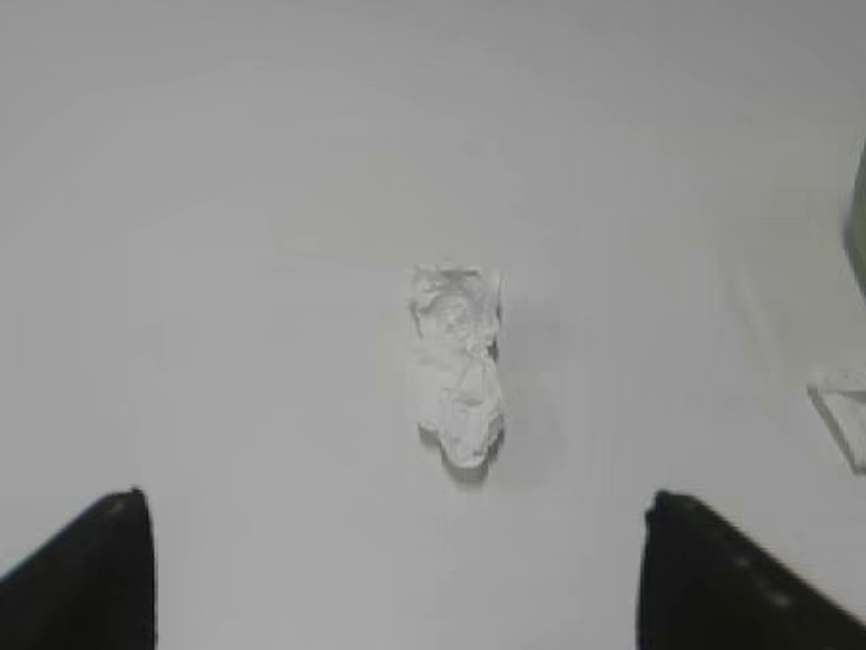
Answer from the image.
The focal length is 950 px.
Prompt: Give the along-axis distance from the fingertip plane to the white tissue located at (454, 303). Answer in mm.
Response: about 290mm

Prompt: Does the white tissue located at (454, 303) sit on the left-hand side of the gripper in this picture? Yes or no?
Response: no

